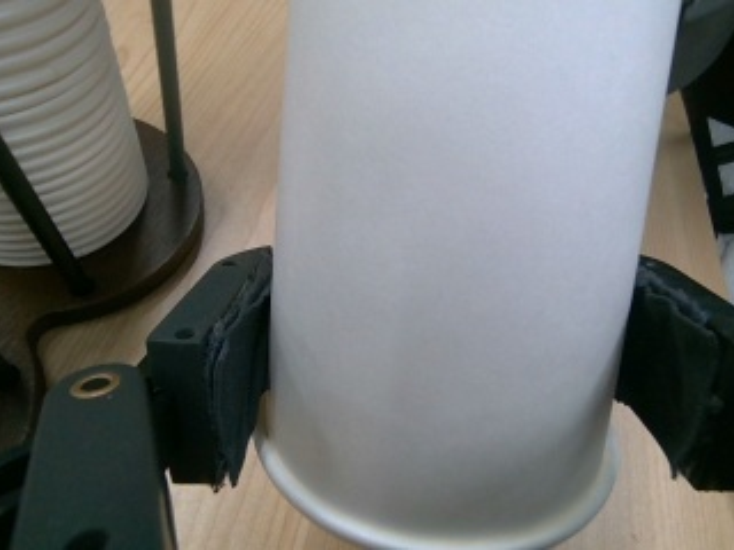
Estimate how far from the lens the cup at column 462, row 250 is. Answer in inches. 2.5
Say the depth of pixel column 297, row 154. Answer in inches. 2.9
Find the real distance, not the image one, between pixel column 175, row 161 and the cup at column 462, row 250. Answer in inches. 7.1
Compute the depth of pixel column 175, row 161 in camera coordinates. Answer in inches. 8.3
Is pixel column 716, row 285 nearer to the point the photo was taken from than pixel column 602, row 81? No
